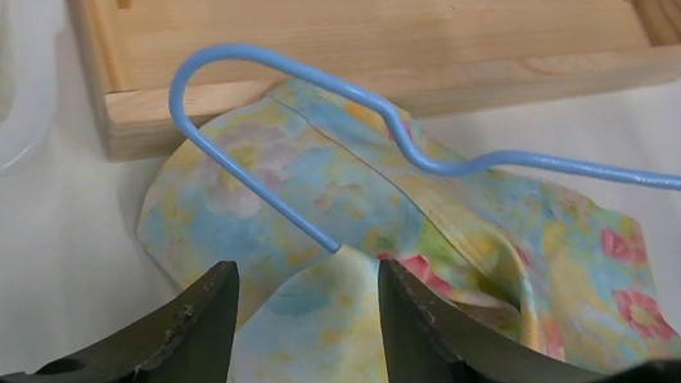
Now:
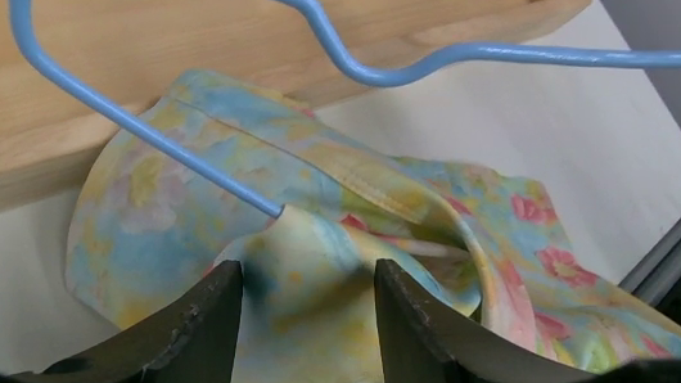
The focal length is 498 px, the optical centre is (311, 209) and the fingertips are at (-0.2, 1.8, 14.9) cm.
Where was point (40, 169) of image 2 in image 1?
[167, 125]
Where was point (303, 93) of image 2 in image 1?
[413, 98]
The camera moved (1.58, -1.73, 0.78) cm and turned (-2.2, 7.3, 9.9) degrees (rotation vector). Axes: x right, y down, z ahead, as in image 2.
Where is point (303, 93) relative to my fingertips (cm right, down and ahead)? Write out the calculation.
Same point in image 1: (413, 98)
Lens distortion: small
With the camera's turn undone = (413, 98) rotated by (2.2, -7.3, -9.9) degrees = (327, 69)
Parallax in x = 327 - 303 = 24 px
Pixels from centre = 327 - 311 = 16 px
Depth = (focal length * move right - pixels from centre * move ahead) / parallax = (498 * 1.58 - 16 * 0.78) / 24 = (786.84 - 12.48) / 24 = 774.36 / 24 = 32.3 cm
Right of the camera = (x - centre x) * depth / focal length = (303 - 311) * 32.3 / 498 = -0.5 cm
Down from the camera = (y - centre y) * depth / focal length = (93 - 209) * 32.3 / 498 = -7.5 cm
Offset = (right, down, depth) - fingertips = (-0.5, -7.5, 32.3) - (-0.2, 1.8, 14.9) = (-0.3, -9.3, 17.4) cm
Would the fingertips close on that exact spot? no
